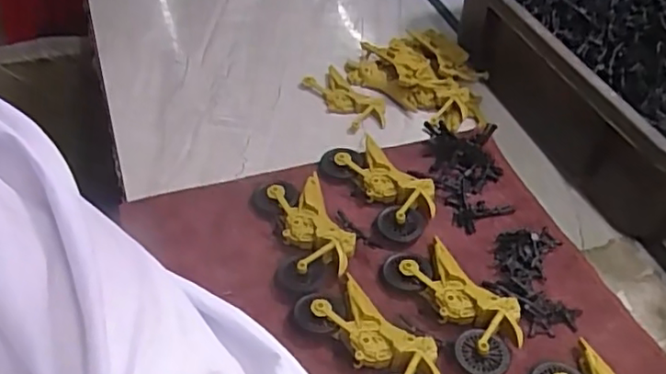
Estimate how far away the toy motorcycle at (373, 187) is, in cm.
52.0
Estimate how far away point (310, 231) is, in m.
0.477
